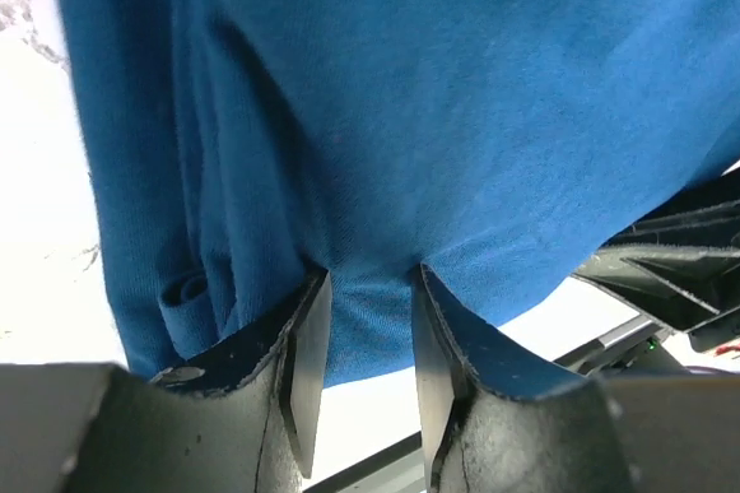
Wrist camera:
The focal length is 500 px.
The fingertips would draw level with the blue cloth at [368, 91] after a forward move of 9mm.
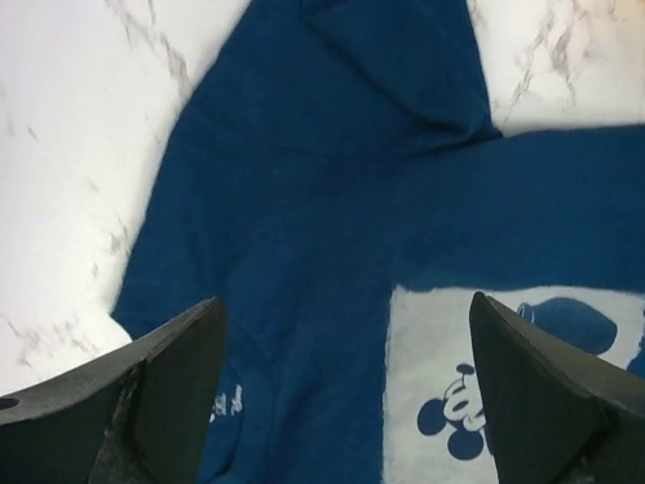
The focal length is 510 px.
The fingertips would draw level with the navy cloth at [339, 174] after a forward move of 171mm.
